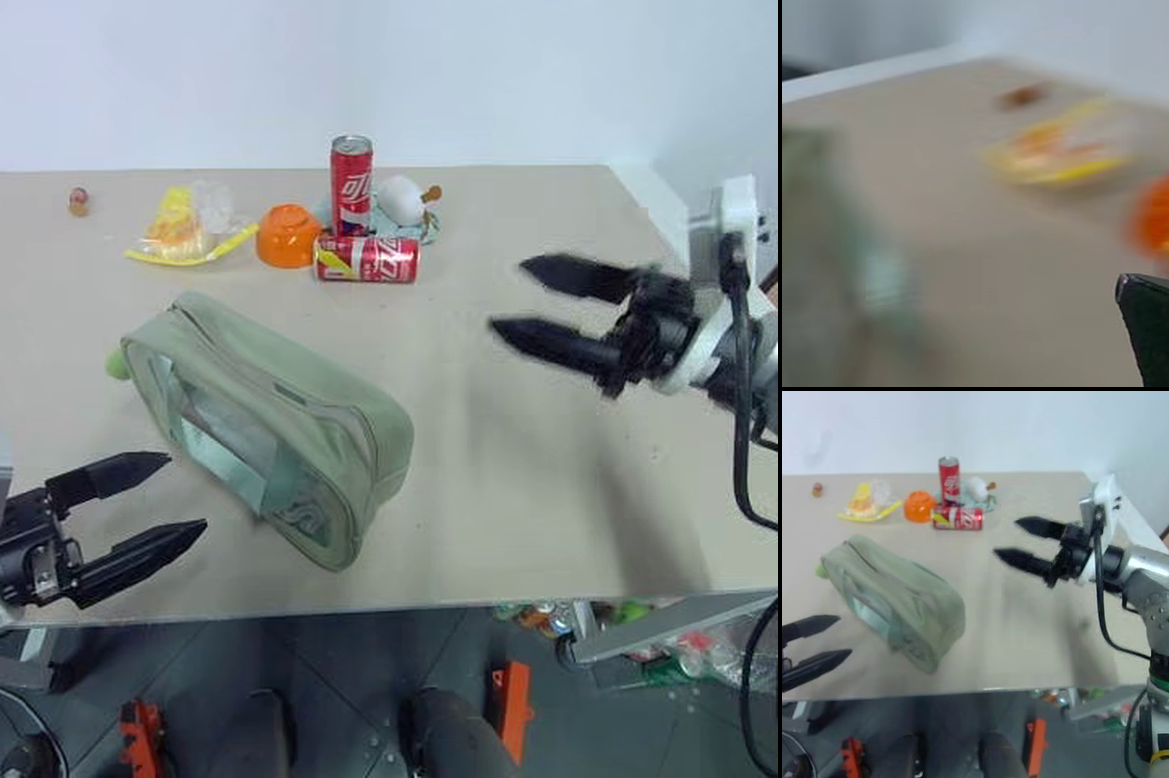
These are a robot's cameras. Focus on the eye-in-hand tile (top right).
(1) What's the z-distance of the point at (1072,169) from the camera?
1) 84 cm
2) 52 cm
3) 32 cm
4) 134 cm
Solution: 2) 52 cm
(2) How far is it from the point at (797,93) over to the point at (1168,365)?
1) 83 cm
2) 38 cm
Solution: 1) 83 cm
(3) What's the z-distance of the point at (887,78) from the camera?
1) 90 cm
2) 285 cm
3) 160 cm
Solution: 1) 90 cm
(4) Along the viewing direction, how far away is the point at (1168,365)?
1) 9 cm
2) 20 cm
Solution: 1) 9 cm
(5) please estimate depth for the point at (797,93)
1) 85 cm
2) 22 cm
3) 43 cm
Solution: 1) 85 cm
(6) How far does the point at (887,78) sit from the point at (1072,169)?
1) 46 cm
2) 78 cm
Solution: 1) 46 cm
